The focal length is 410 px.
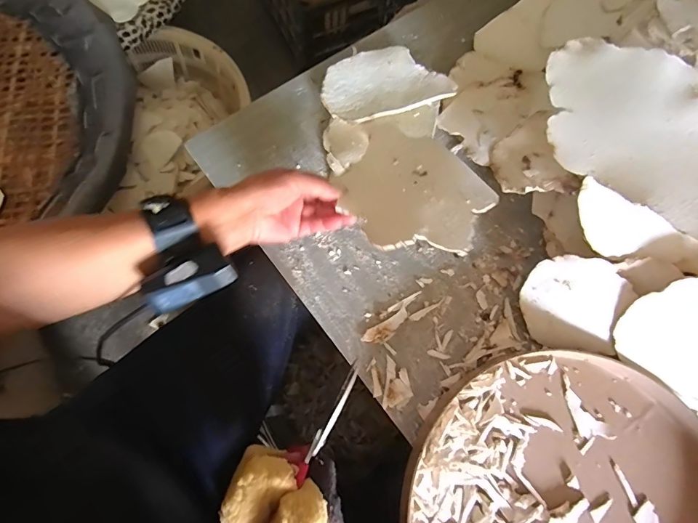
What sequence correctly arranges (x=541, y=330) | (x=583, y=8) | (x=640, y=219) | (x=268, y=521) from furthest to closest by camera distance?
(x=583, y=8) > (x=541, y=330) > (x=640, y=219) > (x=268, y=521)

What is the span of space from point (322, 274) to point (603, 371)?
0.310 m

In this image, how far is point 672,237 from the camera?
1.247 feet

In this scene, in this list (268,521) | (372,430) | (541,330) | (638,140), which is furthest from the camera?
(372,430)

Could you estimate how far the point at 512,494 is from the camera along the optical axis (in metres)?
0.385

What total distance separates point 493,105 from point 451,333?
0.933 feet

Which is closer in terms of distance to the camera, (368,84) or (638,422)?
(638,422)

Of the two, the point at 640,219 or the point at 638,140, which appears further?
the point at 640,219

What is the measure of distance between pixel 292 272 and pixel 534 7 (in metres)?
0.455

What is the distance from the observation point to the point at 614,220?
388mm

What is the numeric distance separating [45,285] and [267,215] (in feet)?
0.586

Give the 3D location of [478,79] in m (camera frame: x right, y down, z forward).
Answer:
(0.168, -0.236, 0.531)

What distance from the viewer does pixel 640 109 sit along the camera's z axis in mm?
343

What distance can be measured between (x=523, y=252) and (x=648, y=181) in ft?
0.507

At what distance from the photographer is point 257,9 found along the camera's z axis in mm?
1138

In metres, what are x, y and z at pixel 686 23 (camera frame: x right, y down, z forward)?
(0.283, -0.199, 0.344)

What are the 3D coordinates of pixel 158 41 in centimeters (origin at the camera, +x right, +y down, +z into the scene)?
(-43.3, -50.1, 93.1)

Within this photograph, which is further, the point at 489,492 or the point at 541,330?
the point at 541,330

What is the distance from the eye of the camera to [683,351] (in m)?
0.384

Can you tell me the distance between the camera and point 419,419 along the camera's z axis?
41.4 centimetres

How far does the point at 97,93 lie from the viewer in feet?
2.546

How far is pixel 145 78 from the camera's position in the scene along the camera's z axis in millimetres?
992

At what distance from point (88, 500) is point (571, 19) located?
65.5cm
